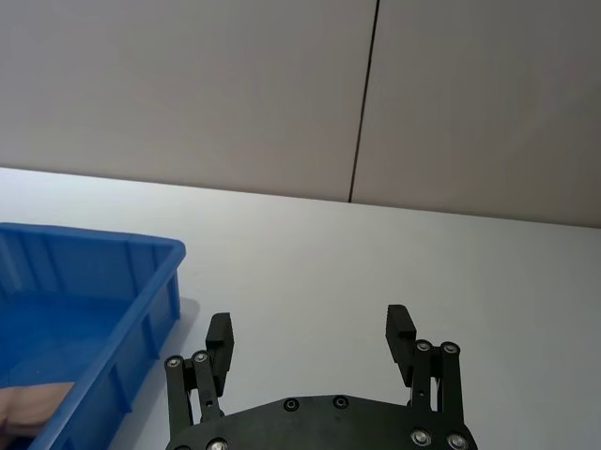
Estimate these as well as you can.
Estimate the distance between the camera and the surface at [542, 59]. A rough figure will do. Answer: 0.46 m
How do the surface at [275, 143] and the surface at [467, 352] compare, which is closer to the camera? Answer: the surface at [467, 352]
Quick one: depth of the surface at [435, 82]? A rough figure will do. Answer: 0.48 m
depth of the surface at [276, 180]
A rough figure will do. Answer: 0.58 m
